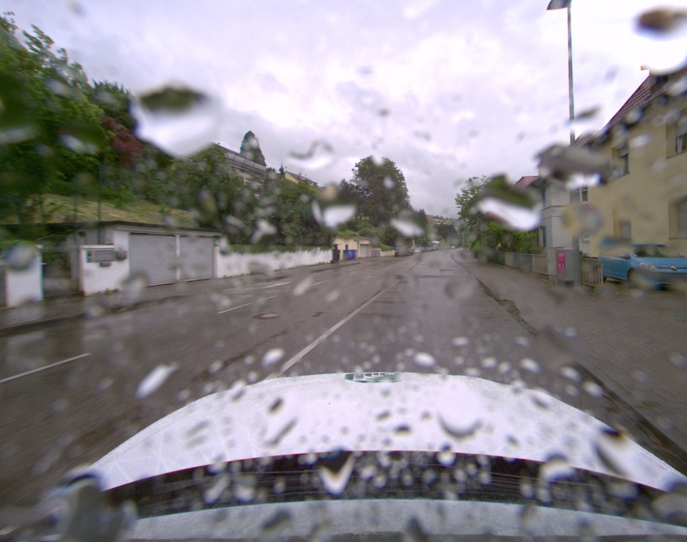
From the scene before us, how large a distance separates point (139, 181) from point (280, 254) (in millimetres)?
16860

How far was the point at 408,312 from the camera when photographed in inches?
311

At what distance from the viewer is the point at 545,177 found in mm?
23432

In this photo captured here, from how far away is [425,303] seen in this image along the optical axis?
9005 mm

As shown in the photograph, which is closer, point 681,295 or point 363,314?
point 363,314

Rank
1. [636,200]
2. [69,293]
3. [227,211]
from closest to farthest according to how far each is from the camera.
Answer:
[69,293], [636,200], [227,211]

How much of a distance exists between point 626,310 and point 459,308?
3.44m

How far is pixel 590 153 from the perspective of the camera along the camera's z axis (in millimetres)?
17499

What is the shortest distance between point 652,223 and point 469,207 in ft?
46.1

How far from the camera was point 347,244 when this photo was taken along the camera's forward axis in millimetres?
47655

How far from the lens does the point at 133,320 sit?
13.7 metres

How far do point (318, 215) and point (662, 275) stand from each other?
83.8ft

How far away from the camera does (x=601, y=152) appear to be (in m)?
16.4

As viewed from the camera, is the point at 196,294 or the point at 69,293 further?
the point at 196,294

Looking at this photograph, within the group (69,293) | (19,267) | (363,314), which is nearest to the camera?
(363,314)

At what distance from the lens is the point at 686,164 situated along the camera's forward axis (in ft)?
35.4

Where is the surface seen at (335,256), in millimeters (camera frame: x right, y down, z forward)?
(-759, -1589, 36671)

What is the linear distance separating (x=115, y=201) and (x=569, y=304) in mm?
30749

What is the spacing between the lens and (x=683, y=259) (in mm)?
9564

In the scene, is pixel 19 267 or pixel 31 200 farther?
pixel 31 200

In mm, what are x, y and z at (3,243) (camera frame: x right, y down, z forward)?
(-8930, -756, 9688)

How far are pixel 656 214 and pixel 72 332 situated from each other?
21403mm

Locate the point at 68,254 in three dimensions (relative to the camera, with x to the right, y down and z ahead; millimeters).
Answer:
(-10204, -682, 13588)
